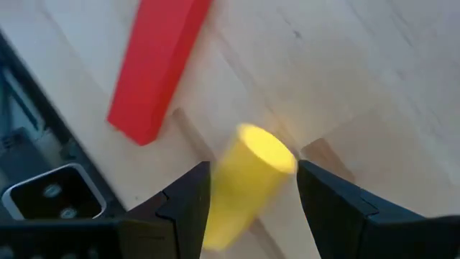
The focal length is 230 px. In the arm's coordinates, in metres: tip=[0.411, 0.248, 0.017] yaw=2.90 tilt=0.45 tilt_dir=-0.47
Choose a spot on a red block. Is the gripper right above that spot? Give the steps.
Red block: pixel (169, 19)
Spot straight below the gripper: (257, 169)
Offset right in the image ≈ -0.044 m
Offset up in the image ≈ 0.069 m
Image right, in the arm's axes = (cos(yaw), sin(yaw)) = (cos(2.90), sin(2.90)) = (-0.971, 0.239)
Image up, in the arm's axes = (-sin(yaw), cos(yaw)) = (-0.239, -0.971)
Move = offset right * image right + offset up * image up = -0.044 * (-0.971, 0.239) + 0.069 * (-0.239, -0.971) = (0.026, -0.078) m
New position = tip + move = (0.411, 0.248) + (0.026, -0.078) = (0.437, 0.170) m
Length of the move = sqrt(0.026^2 + (-0.078)^2) = 0.082 m
Lined up (within 0.02 m)? 0.082 >= 0.02, so no
